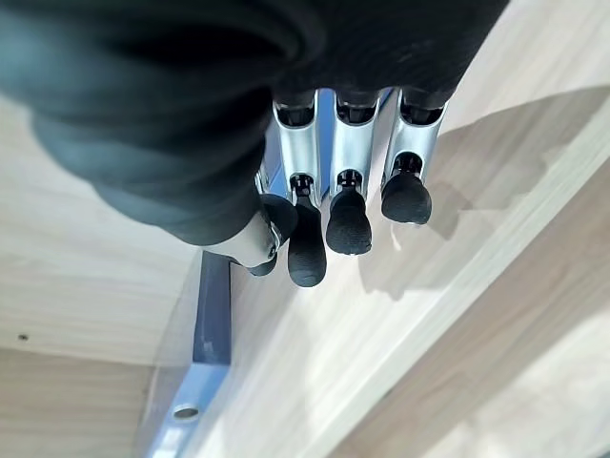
- What's the depth to the surface at (x=300, y=100) (inches)?
= 3.9
- Let me know the depth of the surface at (x=315, y=406). Use inches.
= 7.7
- Depth of the surface at (x=423, y=103) from the viewer (inches)?
= 3.9
- Is the camera closer to the surface at (x=321, y=260) than to the surface at (x=152, y=360)?
= yes
